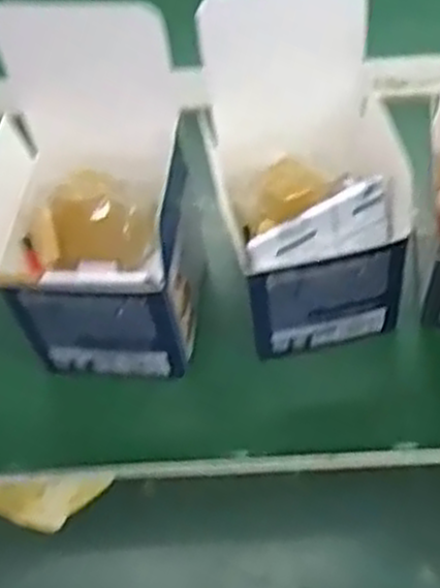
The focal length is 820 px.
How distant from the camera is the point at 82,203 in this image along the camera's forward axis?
42.5 centimetres

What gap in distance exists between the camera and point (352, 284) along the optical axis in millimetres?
418

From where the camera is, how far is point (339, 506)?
41.6 cm

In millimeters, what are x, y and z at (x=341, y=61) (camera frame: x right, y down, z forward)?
(61, -116, 401)

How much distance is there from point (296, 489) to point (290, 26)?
0.751 ft

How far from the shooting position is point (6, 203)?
0.411m

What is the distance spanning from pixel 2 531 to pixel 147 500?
0.072m

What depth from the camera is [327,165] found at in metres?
0.456

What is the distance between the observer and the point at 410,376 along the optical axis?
473 millimetres

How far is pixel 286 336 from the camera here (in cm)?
44.7

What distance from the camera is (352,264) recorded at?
0.404 metres

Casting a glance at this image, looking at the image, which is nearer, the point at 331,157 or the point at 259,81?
the point at 259,81

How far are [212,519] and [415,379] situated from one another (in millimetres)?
141

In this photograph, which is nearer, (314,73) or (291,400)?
(314,73)

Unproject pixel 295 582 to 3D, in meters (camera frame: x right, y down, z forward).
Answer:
(0.036, 0.135, 0.400)

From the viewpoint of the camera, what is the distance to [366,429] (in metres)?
0.475

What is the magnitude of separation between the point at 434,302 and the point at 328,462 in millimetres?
102

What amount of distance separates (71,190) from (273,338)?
0.132m

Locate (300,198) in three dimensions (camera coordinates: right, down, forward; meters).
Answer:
(0.040, -0.048, 0.413)

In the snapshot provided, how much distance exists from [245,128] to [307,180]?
0.142 feet
